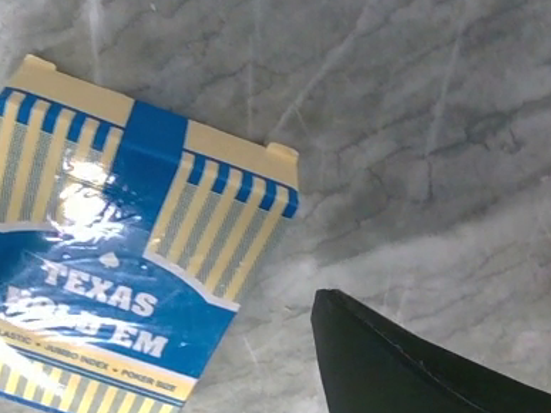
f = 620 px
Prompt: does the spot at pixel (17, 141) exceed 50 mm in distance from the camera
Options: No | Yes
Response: Yes

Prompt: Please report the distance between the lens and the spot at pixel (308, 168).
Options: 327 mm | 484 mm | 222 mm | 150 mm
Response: 150 mm

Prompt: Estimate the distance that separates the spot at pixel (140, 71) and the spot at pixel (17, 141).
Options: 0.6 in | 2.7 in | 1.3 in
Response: 1.3 in

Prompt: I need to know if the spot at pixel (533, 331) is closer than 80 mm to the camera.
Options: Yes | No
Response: No

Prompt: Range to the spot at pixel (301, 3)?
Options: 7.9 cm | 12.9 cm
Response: 12.9 cm

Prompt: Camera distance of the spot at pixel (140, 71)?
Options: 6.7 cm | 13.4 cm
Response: 13.4 cm

